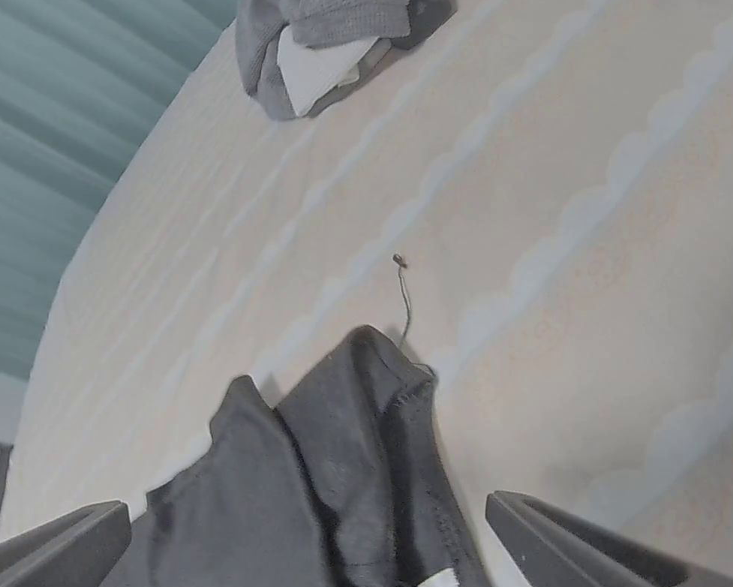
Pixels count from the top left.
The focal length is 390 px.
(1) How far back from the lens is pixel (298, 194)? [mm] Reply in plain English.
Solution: Pixel (298, 194) is at a depth of 281 mm.
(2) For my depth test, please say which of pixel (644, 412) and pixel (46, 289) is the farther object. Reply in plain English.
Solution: Comparing how far pixel (644, 412) and pixel (46, 289) are from the camera, the farther is pixel (46, 289).
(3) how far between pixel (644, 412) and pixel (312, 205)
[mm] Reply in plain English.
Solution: The Euclidean distance from pixel (644, 412) to pixel (312, 205) measures 221 mm.
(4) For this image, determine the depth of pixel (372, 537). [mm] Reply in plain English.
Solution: Pixel (372, 537) has a depth from the camera of 129 mm.
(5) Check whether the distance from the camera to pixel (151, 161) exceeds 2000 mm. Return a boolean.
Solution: false
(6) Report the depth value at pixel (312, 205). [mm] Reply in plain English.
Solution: Along the camera's viewing axis, pixel (312, 205) is 263 mm out.
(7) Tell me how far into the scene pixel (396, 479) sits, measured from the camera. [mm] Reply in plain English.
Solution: Pixel (396, 479) appears at a camera distance of 140 mm.
